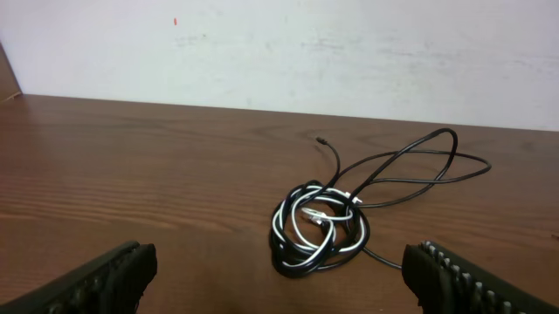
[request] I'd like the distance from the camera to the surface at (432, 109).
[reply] about 59.8 centimeters
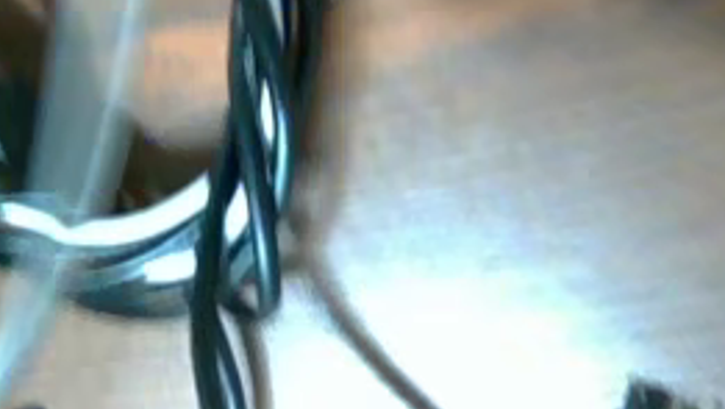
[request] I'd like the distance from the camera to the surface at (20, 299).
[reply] about 21.0 centimeters
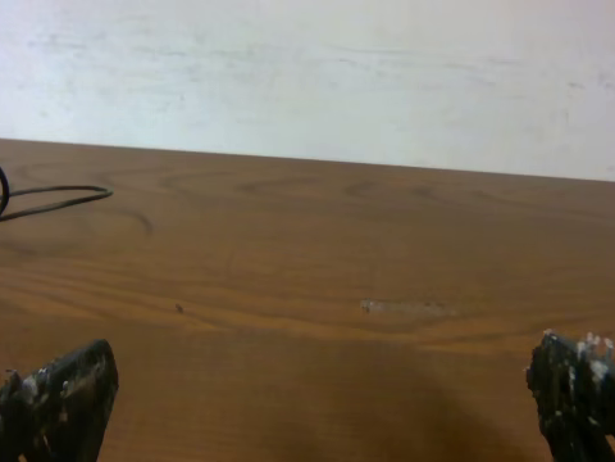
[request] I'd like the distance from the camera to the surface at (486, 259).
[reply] about 41.4 centimeters
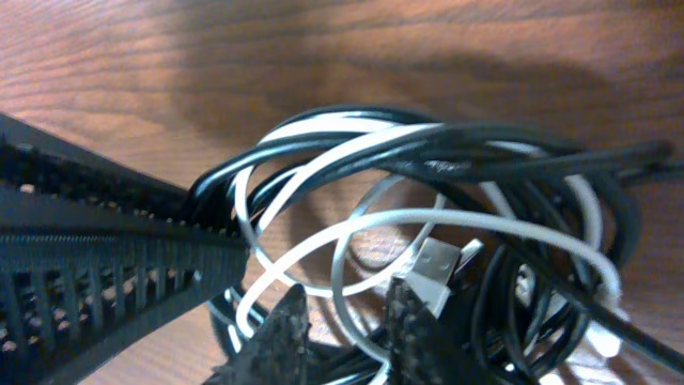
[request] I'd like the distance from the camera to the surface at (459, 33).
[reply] about 12.5 centimeters
